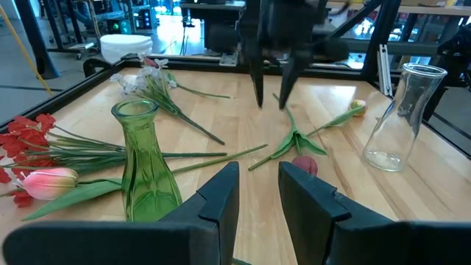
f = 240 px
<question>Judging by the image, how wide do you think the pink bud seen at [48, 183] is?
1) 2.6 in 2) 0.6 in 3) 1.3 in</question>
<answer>3</answer>
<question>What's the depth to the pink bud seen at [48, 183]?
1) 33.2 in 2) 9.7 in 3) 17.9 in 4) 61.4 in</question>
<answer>2</answer>
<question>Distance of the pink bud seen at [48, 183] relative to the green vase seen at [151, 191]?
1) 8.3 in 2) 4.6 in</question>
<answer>2</answer>
